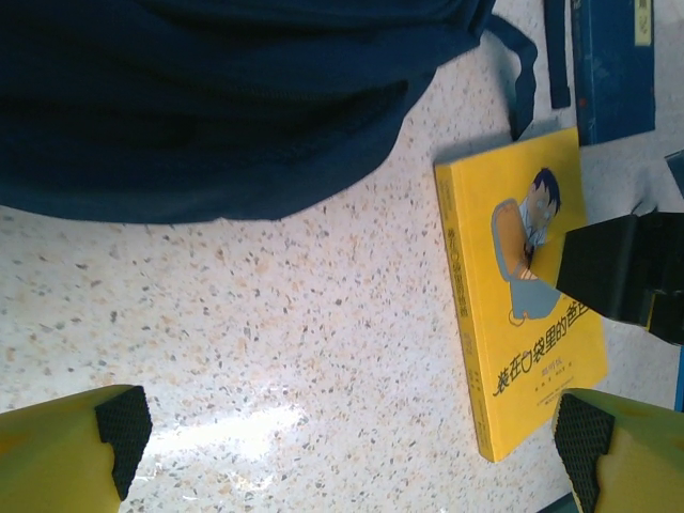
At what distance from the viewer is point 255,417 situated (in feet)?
0.64

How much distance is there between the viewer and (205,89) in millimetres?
109

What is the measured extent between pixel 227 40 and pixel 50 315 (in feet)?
0.37

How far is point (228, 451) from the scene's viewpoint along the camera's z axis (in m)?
0.19

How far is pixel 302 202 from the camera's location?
5.81 inches

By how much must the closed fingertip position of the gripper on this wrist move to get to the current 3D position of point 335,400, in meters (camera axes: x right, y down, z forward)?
(-0.005, 0.042, 0.127)

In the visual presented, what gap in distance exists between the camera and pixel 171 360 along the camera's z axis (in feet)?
0.56

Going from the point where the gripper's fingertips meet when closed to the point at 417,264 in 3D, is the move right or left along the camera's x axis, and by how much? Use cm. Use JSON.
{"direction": "right", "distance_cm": 4.3}

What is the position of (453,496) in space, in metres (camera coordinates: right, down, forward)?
(0.077, 0.165, 0.282)

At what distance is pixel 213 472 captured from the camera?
0.18 m

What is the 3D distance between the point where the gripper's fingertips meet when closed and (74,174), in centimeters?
8.4

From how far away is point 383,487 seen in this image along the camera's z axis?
24.4 centimetres

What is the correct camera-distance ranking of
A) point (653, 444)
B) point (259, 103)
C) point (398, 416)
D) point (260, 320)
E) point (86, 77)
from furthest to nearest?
point (398, 416) → point (260, 320) → point (259, 103) → point (86, 77) → point (653, 444)

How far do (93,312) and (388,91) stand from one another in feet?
0.45

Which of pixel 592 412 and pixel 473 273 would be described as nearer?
pixel 592 412

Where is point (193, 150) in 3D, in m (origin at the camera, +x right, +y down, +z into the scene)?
(-0.041, -0.029, 0.114)

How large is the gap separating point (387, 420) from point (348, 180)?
0.15 meters

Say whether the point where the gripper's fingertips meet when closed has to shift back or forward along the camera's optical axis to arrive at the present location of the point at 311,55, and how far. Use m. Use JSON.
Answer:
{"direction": "forward", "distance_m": 0.033}

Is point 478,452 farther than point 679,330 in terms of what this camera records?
Yes

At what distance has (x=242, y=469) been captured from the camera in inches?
7.55

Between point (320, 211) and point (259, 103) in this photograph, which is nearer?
point (259, 103)

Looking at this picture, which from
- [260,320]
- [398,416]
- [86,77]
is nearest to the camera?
[86,77]

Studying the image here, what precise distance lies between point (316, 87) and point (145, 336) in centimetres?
11.5

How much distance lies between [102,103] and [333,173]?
0.07 meters

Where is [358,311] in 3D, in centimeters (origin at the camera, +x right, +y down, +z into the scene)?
(0.9, 3.0, 22.4)

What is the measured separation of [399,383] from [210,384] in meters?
0.11

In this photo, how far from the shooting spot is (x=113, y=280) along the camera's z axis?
0.16 metres
